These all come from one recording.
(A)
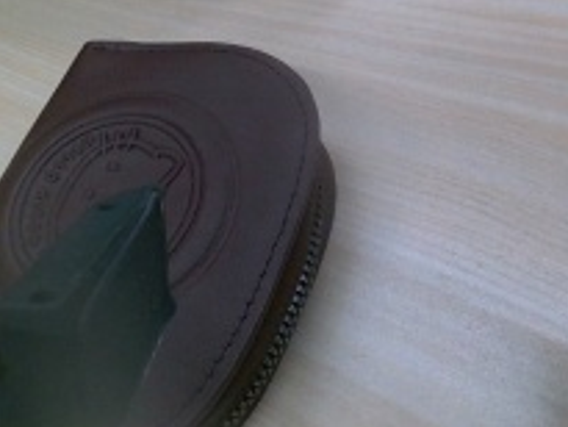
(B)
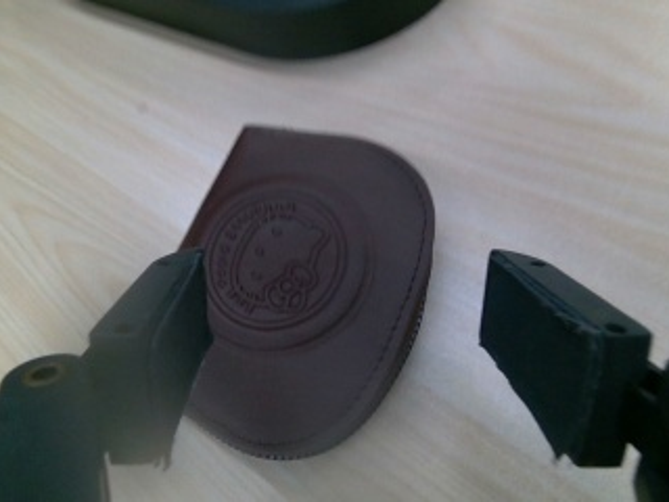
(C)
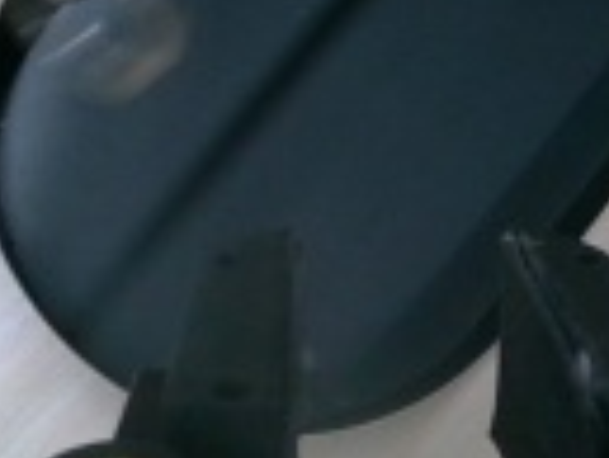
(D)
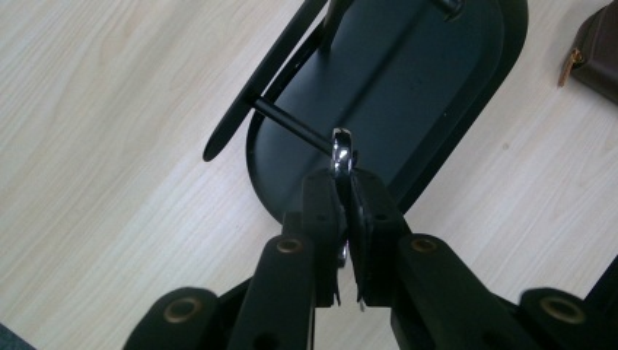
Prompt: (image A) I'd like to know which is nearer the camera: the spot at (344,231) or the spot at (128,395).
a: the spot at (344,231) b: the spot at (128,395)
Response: b

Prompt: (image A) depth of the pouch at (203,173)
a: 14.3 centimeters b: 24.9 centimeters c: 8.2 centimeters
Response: a

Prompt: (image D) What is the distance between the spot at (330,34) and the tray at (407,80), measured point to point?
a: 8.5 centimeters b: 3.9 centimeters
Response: a

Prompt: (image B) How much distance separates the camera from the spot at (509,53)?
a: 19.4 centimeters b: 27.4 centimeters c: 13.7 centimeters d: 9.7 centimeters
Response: a

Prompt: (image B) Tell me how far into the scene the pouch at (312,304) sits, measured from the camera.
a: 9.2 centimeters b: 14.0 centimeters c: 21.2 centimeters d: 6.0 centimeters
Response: b

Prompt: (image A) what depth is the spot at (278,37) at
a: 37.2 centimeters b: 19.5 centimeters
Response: b

